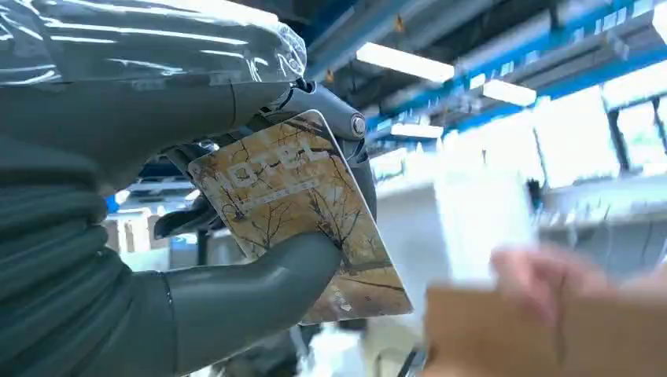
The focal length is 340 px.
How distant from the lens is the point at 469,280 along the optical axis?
0.40 m

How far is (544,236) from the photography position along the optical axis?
2400mm

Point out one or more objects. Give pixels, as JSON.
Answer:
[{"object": "card", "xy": [295, 207]}]

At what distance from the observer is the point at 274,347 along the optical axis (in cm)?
49.4

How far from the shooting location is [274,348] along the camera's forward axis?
1.614 ft

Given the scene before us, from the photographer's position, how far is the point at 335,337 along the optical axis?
1.110 feet
